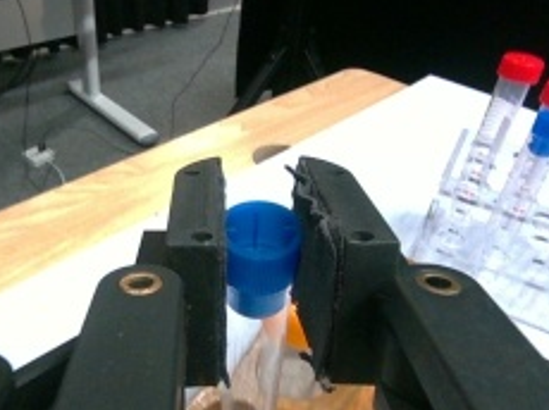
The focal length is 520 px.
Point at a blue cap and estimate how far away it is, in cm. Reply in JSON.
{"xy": [261, 222], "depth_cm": 9.1}
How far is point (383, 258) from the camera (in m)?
0.073
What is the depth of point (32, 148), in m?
1.552
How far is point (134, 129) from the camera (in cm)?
162.7
